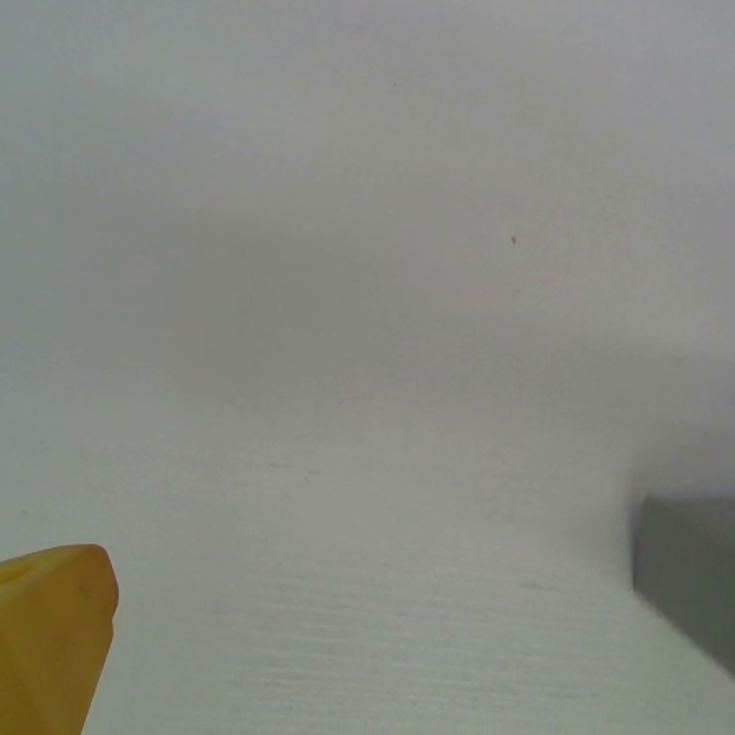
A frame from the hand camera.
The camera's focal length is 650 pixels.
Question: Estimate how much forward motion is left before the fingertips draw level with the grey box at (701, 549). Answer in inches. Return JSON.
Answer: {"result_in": 4.0}

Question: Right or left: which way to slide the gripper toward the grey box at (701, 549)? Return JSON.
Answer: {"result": "right"}

